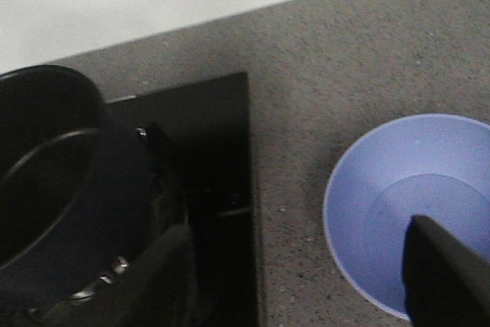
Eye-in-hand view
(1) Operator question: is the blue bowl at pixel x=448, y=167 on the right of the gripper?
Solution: Yes.
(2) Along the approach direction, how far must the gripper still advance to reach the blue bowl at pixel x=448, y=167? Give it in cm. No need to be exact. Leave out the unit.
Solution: 23
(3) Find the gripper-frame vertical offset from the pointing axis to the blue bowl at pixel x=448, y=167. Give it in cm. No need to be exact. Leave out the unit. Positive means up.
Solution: -9
